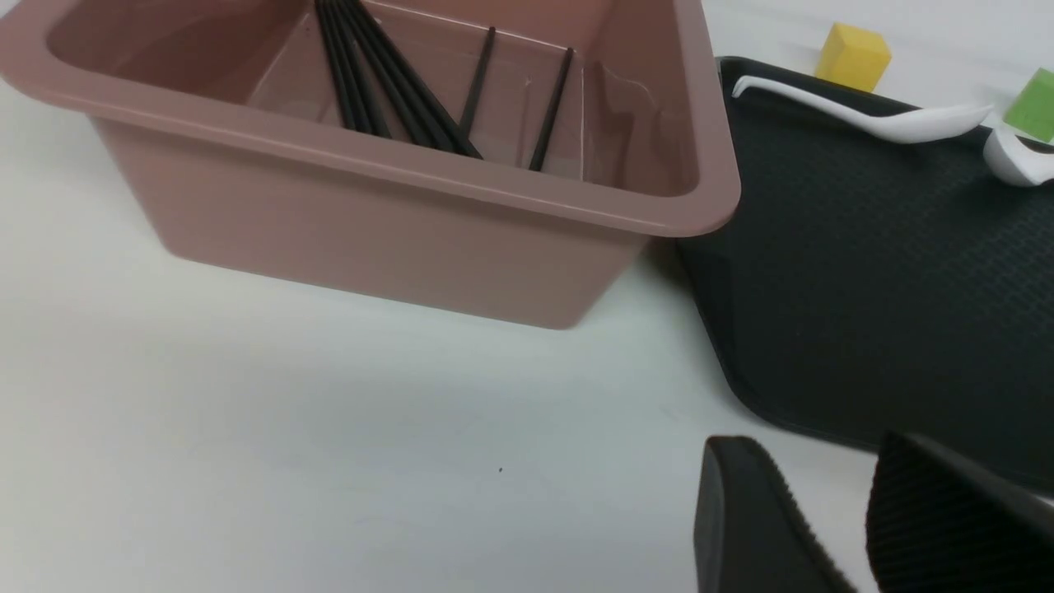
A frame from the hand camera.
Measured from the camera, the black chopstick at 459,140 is 0.359 meters away.
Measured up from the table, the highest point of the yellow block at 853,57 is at 0.033 meters.
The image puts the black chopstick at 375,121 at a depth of 0.352 meters.
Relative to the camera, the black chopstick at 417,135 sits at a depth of 0.357 meters.
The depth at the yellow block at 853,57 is 0.489 meters.
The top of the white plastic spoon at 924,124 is 0.031 meters above the table.
